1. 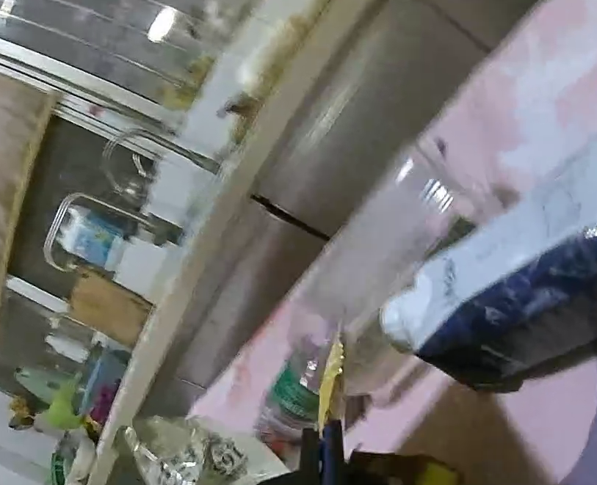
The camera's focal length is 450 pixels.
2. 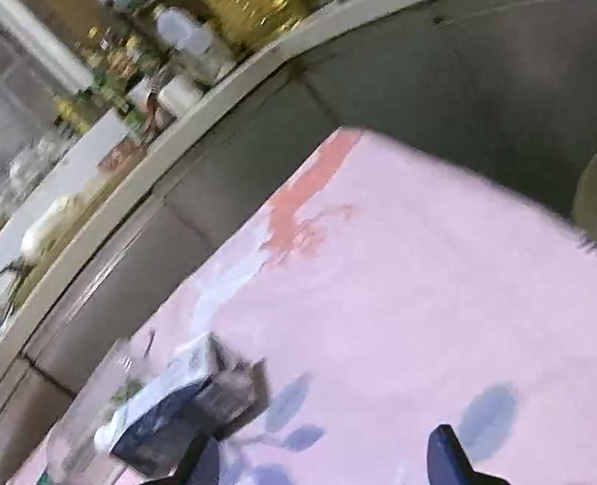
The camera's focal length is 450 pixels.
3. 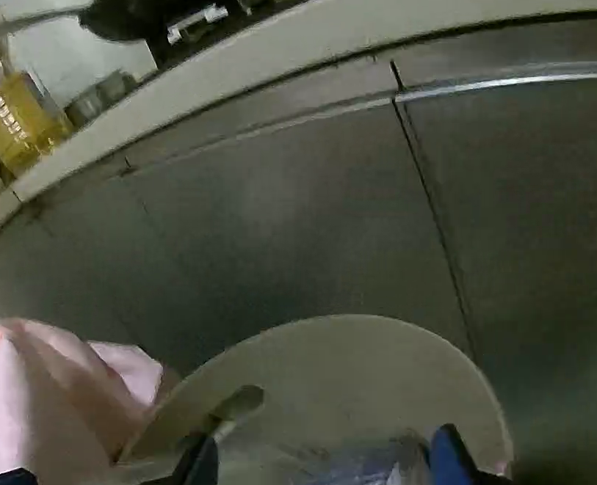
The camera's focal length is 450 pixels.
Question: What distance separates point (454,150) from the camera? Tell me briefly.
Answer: Maybe 12.0 inches.

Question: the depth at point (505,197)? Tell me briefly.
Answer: 11.8 inches or so.

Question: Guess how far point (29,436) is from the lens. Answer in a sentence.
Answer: Point (29,436) sits about 9.5 inches away.

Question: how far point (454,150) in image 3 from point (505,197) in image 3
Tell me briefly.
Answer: Somewhere around 2.0 inches.

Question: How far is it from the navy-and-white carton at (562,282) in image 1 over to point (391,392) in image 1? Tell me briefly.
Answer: roughly 5.9 inches

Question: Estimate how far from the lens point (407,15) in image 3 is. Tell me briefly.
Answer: Roughly 9.9 inches from the viewpoint.

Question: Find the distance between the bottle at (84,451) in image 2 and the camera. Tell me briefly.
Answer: Maybe 12.7 inches.

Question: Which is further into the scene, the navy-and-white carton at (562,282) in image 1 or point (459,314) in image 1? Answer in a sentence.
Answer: Point (459,314) in image 1 is more distant.

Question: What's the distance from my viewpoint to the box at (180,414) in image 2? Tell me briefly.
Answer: 10.7 inches.

